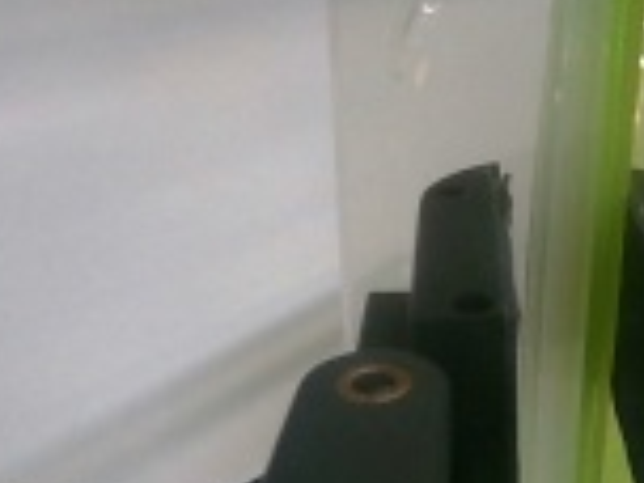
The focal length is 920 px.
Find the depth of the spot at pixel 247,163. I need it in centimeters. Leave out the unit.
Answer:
23.9
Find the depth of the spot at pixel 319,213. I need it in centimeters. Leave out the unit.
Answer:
24.3
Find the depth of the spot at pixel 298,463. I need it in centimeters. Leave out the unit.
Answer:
6.8
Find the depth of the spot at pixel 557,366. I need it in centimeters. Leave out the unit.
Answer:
10.1
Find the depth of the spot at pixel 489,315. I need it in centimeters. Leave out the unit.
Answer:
8.1
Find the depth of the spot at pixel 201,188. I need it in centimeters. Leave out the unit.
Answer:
22.9
